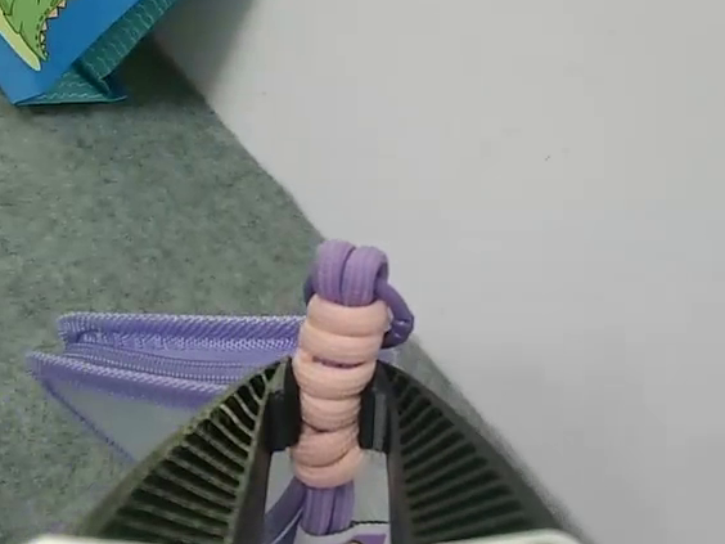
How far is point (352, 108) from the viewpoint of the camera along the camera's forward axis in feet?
1.378

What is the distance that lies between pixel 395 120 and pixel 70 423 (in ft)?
0.892

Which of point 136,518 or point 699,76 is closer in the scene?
point 136,518

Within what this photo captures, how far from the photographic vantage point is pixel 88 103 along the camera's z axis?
0.439m

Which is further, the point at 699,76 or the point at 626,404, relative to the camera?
the point at 626,404

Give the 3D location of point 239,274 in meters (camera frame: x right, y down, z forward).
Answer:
(-0.088, 0.002, 0.416)

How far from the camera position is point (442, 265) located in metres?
0.422

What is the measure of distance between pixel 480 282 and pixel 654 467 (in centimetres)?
16.3

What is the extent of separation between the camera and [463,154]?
381 millimetres

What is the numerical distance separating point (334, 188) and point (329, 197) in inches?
0.41

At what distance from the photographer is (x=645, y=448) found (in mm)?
378

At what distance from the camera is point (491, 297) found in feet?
1.337

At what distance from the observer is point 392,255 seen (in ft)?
1.466

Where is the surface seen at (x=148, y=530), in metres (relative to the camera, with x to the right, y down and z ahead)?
(-0.029, 0.035, 0.081)

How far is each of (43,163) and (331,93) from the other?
202 mm

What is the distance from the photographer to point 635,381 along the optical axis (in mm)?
366

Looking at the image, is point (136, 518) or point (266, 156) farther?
point (266, 156)
